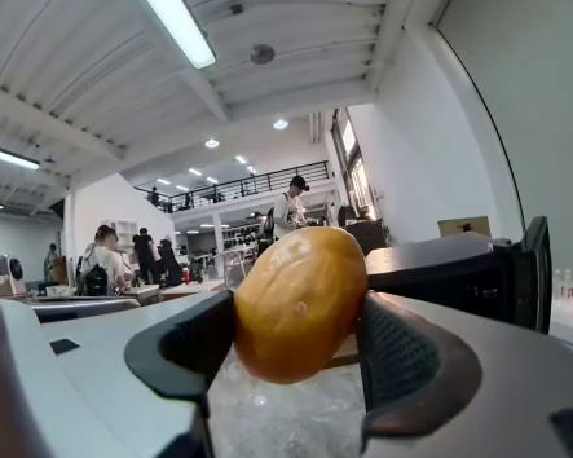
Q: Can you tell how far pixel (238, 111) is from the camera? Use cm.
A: 235.9 cm
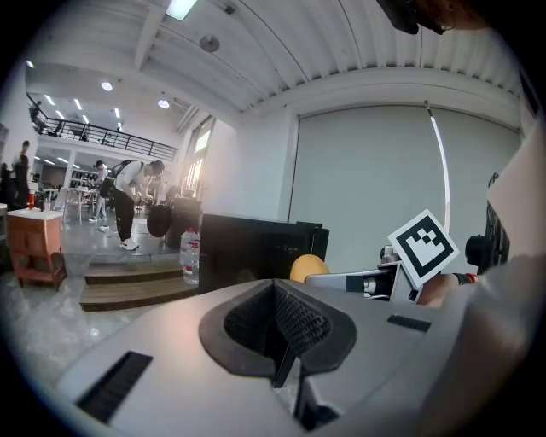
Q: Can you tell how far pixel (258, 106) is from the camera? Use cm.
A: 196.6 cm
